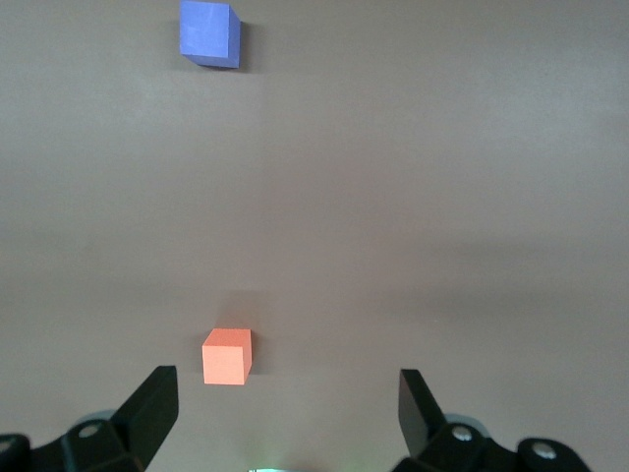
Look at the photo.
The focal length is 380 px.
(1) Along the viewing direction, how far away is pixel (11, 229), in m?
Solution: 0.577 m
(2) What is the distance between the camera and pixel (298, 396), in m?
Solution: 0.632 m
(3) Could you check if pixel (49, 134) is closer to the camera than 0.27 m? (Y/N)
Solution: N
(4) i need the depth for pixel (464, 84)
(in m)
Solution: 0.520 m
